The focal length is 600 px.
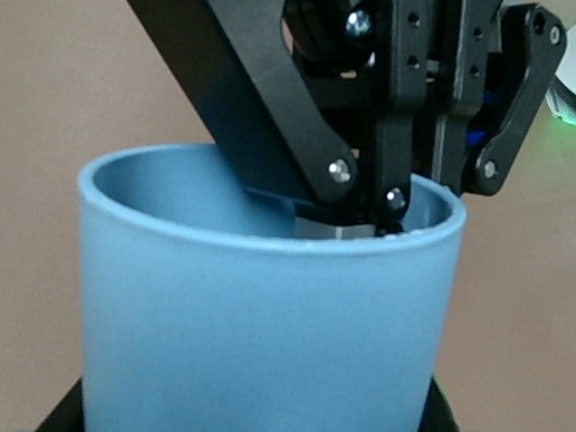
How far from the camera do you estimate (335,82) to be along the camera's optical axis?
145mm

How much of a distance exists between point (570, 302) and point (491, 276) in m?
0.10

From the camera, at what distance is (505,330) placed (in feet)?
2.02

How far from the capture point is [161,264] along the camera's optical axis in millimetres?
99

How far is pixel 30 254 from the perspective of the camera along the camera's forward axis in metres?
0.51

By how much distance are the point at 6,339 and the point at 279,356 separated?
1.421 ft

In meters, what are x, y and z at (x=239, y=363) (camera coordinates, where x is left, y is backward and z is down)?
(0.008, -0.103, 0.024)

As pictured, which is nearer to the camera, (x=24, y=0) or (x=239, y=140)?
(x=239, y=140)

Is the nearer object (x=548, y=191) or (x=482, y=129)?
(x=482, y=129)

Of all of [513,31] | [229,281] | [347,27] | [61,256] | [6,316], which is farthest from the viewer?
[61,256]

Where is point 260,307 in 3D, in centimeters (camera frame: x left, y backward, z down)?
(0.4, -10.0, 1.5)

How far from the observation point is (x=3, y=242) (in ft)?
1.67

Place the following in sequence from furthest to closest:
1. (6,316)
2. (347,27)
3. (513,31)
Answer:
(6,316), (513,31), (347,27)

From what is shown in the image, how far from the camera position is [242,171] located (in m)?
0.14

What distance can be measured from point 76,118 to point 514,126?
19.98 inches

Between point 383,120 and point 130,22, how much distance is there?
61.4cm

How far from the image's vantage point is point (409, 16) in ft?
0.45

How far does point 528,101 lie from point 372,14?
2.63 inches

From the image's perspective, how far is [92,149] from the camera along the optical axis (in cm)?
57.9

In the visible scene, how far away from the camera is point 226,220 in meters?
0.16

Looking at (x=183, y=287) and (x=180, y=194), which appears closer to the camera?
(x=183, y=287)

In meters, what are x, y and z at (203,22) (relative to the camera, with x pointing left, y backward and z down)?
(0.017, -0.116, -0.038)

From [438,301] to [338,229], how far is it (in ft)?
0.10
